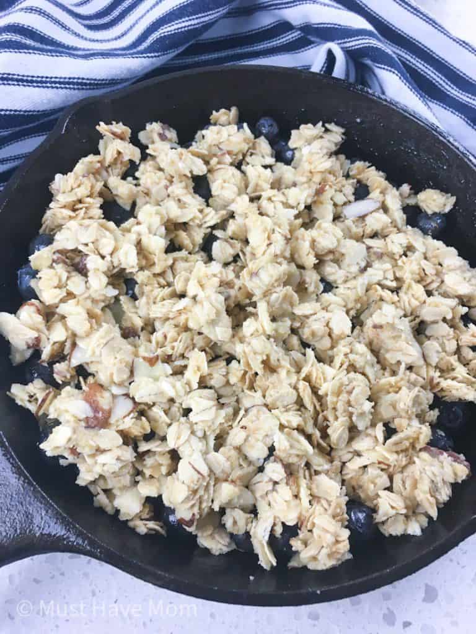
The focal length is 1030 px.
<question>What would a ruler say the blueberry at <361, 521> is, lengthwise? No need to be exact.</question>
<answer>2 cm.</answer>
<question>Depth reading at the blueberry at <361, 521>? No need to be exact.</question>
<answer>47 cm.</answer>
